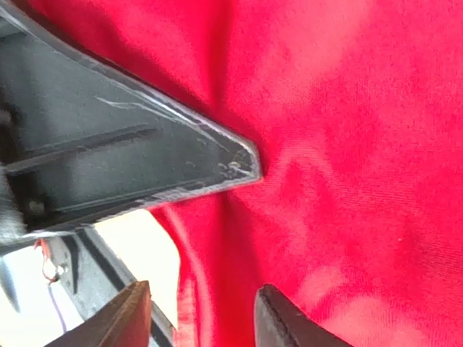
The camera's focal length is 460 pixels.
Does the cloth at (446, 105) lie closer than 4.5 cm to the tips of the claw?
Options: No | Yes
No

